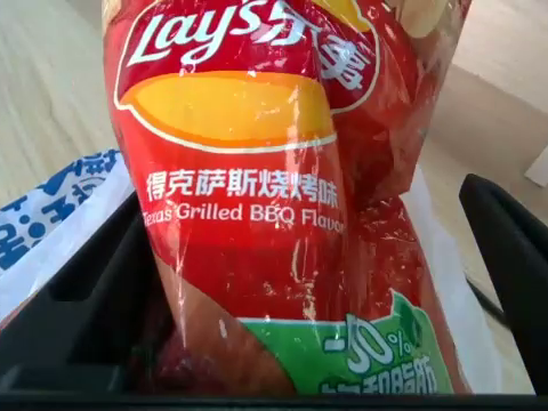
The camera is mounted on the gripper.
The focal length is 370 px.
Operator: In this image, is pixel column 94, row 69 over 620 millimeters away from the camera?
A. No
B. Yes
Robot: A. No
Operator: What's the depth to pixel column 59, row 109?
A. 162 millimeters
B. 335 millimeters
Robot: B. 335 millimeters
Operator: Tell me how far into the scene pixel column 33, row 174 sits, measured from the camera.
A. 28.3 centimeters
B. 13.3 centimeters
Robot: A. 28.3 centimeters
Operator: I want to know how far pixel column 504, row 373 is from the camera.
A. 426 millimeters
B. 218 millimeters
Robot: B. 218 millimeters
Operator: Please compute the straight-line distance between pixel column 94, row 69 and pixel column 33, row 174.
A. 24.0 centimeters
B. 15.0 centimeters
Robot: B. 15.0 centimeters
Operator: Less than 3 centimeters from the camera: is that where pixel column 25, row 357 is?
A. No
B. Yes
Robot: A. No
